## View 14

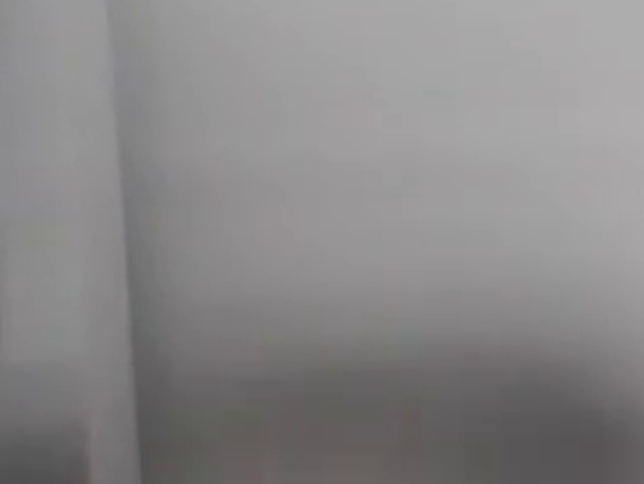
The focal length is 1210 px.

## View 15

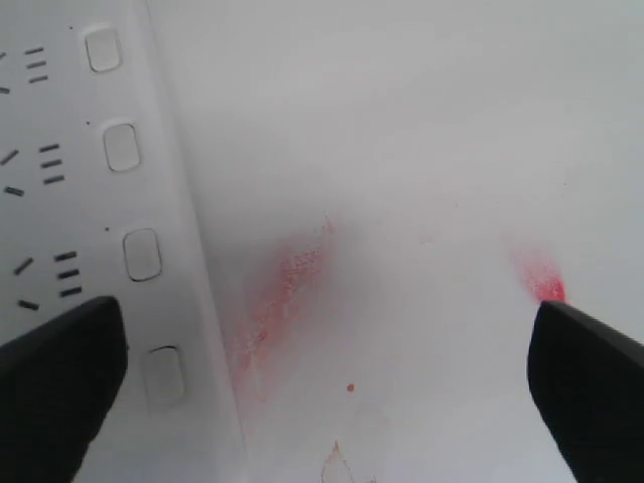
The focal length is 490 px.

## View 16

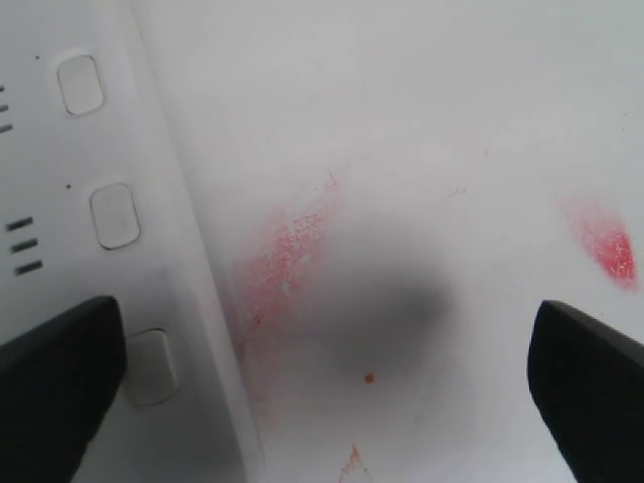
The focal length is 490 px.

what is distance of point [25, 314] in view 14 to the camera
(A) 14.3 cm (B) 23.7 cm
(A) 14.3 cm
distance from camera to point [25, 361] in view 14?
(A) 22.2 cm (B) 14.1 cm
(B) 14.1 cm
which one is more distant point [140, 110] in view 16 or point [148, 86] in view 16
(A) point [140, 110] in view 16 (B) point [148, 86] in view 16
(B) point [148, 86] in view 16
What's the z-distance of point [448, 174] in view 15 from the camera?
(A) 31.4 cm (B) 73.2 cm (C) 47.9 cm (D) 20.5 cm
(D) 20.5 cm
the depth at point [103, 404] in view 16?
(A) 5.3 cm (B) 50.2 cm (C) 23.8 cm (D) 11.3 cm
(D) 11.3 cm
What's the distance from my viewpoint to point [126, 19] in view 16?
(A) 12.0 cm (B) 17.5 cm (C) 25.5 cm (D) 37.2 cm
(B) 17.5 cm
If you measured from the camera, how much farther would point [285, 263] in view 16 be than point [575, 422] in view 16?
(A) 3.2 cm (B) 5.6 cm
(B) 5.6 cm
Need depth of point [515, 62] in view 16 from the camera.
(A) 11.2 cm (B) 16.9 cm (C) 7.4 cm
(B) 16.9 cm
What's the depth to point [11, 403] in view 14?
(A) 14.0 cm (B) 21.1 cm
(A) 14.0 cm
